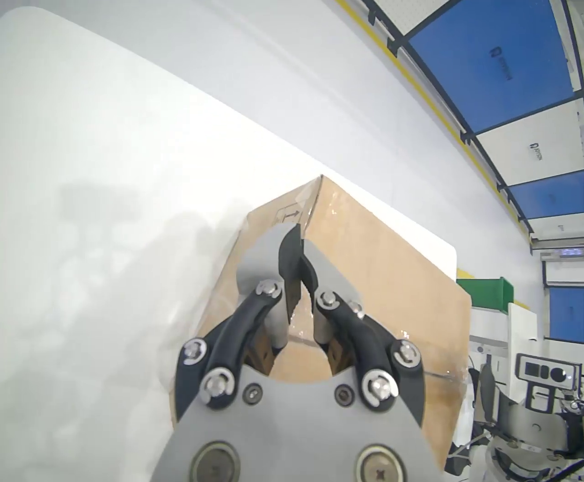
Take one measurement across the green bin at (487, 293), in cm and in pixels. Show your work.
Physical size ≈ 21.4 cm
Opposite edges: (485, 279), (486, 308)
Size in pixels = √((486 − 485)² + (308 − 279)²) = 29 px
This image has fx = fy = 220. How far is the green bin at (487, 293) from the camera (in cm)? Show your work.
Depth = focal length × physical size / size in pixels = 220 × 21.4 / 29 = 162.3 cm
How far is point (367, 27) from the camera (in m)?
1.648
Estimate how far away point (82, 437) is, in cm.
18.9
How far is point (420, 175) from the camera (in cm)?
186.8
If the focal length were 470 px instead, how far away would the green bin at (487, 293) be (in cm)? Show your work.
Depth = focal length × physical size / size in pixels = 470 × 21.4 / 29 = 346.8 cm
